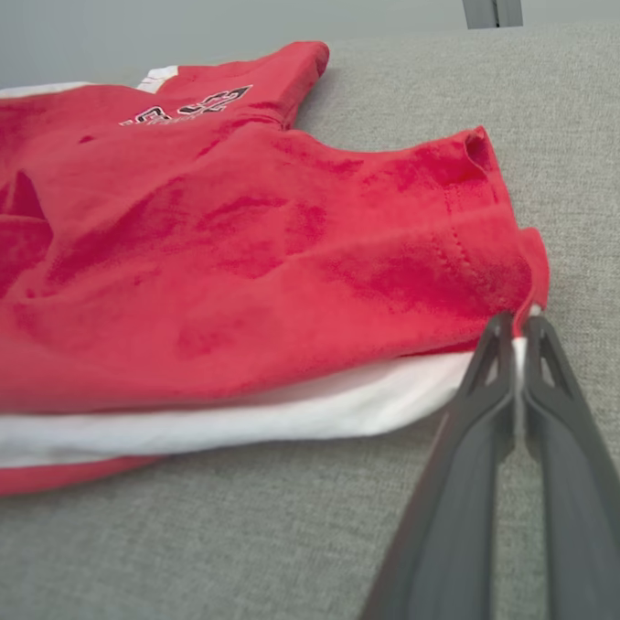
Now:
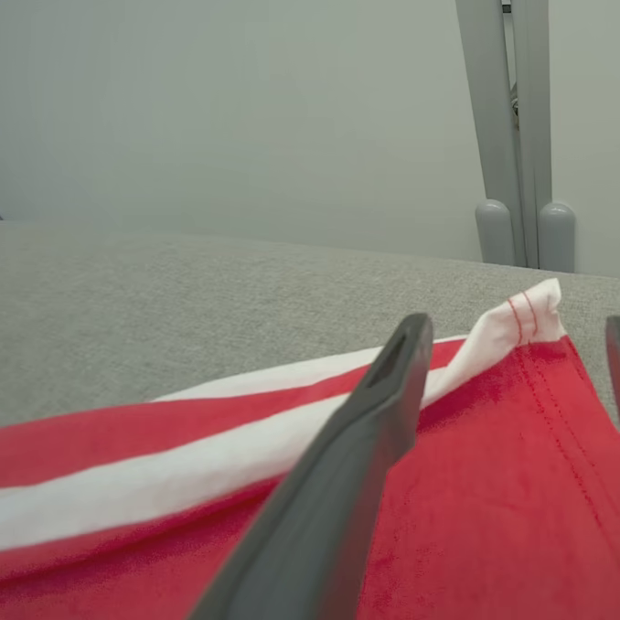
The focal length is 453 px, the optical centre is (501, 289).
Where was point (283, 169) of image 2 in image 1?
[297, 27]
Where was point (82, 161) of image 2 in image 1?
[115, 46]
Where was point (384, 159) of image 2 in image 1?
[383, 5]
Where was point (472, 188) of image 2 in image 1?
[458, 24]
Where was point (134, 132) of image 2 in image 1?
[164, 8]
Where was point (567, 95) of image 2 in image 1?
out of view
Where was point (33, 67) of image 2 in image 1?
out of view
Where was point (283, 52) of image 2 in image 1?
out of view
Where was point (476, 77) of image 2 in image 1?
out of view
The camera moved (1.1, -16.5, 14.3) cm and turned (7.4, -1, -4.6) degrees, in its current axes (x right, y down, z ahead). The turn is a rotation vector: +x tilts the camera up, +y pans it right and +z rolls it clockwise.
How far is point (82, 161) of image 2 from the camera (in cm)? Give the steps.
In image 1: (115, 46)
Lens distortion: too large to triangulate
Estimated depth ≈ 61.2 cm
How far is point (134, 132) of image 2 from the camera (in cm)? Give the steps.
In image 1: (164, 8)
Lens distortion: too large to triangulate
Estimated depth ≈ 55.4 cm
